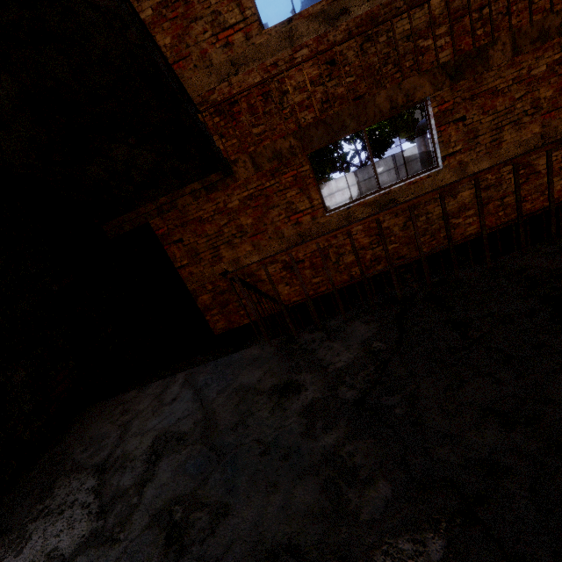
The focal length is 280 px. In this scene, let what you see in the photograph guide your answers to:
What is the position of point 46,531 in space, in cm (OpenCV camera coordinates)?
(-150, 160, 180)

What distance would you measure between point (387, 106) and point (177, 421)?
188 inches

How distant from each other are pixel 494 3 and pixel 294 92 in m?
3.76

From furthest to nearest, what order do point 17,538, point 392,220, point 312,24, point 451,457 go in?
point 392,220, point 312,24, point 17,538, point 451,457

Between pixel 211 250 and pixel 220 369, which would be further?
pixel 211 250

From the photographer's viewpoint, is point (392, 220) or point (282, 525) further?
point (392, 220)

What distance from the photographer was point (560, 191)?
616 cm

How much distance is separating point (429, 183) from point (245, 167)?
412 cm

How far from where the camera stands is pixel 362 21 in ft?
16.5

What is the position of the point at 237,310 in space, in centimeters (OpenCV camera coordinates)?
(-110, 75, 712)

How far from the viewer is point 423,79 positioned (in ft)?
13.1

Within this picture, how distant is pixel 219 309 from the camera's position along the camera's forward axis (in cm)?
710

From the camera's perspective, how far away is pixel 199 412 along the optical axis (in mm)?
2232

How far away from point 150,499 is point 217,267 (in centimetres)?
530

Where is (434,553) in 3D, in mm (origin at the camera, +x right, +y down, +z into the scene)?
(560, 996, 1026)

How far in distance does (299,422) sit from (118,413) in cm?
195

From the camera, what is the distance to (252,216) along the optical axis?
6.26m

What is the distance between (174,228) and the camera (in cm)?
633

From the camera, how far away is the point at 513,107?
18.2ft

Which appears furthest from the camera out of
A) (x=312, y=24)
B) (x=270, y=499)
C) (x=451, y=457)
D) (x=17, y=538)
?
(x=312, y=24)

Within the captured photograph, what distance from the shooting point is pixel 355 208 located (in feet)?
20.4

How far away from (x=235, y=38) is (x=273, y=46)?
2.27ft
